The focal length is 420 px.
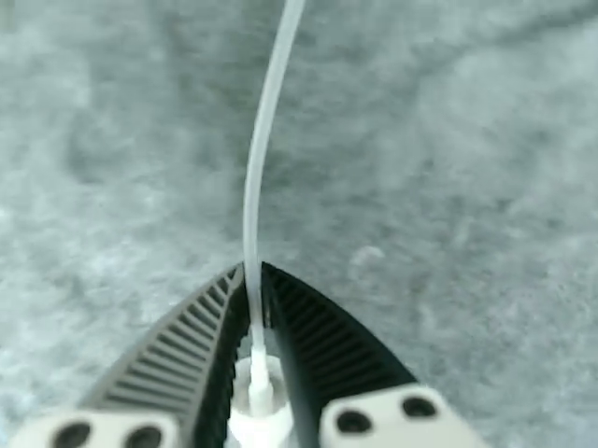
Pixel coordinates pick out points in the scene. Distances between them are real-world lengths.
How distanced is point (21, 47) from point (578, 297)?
188 mm

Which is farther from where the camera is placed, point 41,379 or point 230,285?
point 41,379

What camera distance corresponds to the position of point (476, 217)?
0.436 ft

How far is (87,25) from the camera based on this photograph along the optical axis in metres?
0.119

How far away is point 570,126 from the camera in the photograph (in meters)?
0.125

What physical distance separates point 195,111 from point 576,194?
0.119 meters

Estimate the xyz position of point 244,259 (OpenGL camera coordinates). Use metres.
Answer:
(-0.018, -0.011, -0.141)

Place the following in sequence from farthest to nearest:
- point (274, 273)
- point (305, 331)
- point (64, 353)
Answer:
point (64, 353), point (274, 273), point (305, 331)

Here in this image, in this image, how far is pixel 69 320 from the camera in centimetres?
14.8

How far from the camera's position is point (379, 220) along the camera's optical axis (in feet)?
0.443

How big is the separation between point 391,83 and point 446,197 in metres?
0.039

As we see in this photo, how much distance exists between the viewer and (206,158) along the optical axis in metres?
0.130

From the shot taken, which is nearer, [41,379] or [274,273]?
[274,273]

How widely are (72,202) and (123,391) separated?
0.250 ft

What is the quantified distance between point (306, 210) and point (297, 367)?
5.7 cm

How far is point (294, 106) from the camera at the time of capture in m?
0.125

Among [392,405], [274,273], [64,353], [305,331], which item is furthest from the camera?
[64,353]

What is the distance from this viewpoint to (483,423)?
0.156 meters

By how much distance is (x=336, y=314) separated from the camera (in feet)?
0.347

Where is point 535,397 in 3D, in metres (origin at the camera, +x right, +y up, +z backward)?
(0.085, -0.061, -0.152)

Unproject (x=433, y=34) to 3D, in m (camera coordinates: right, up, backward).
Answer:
(0.037, 0.054, -0.118)

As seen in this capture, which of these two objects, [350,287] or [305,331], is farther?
[350,287]

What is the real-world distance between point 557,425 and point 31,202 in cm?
20.0
